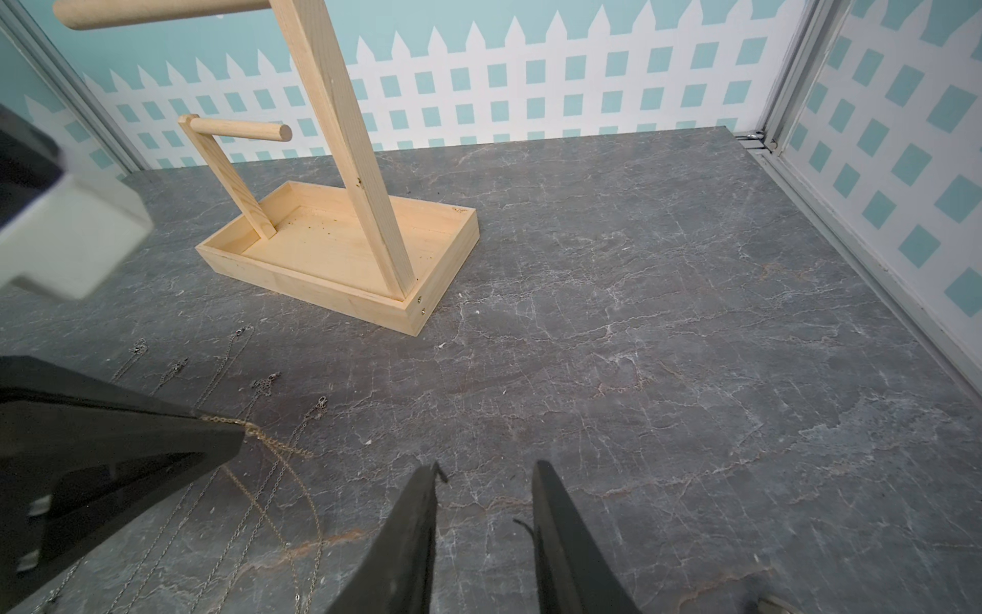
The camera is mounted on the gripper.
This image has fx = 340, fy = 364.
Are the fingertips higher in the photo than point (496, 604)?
yes
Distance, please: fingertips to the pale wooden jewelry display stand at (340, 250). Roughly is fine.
0.40 m
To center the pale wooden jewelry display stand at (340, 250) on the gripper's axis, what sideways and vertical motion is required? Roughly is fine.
left by 0.18 m / down by 0.06 m
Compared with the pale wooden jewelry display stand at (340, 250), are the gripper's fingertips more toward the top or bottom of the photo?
bottom
